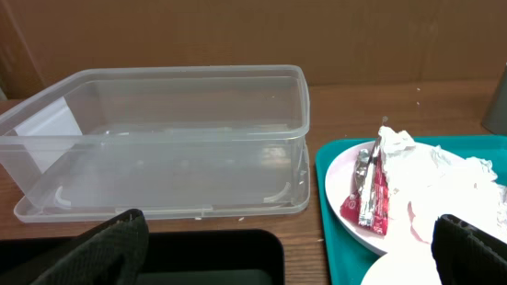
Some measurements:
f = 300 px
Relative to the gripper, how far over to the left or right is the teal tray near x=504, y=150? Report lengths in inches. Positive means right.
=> 11.5
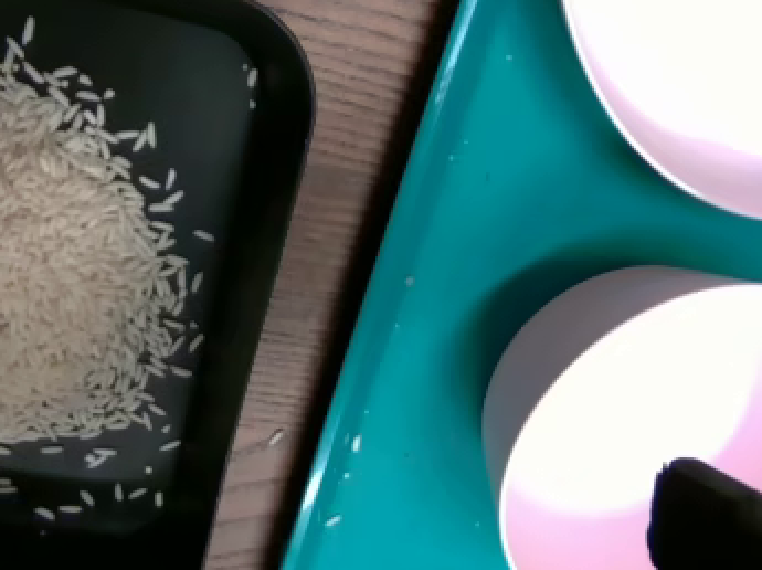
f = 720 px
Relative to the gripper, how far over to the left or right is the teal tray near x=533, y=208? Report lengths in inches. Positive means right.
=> 2.7
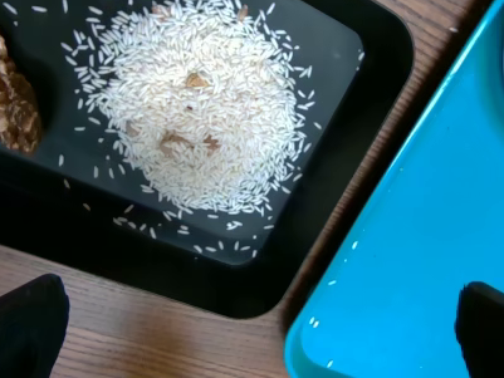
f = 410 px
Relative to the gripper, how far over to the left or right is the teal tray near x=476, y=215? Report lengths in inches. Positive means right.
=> 5.9
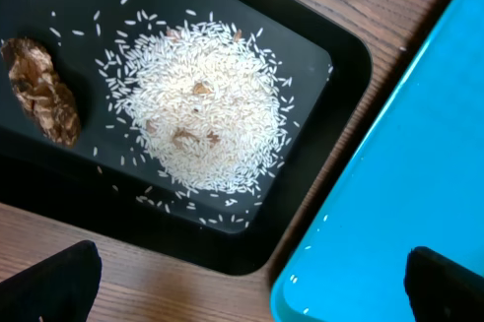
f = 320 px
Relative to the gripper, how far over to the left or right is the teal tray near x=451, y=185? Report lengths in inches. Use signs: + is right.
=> 7.0
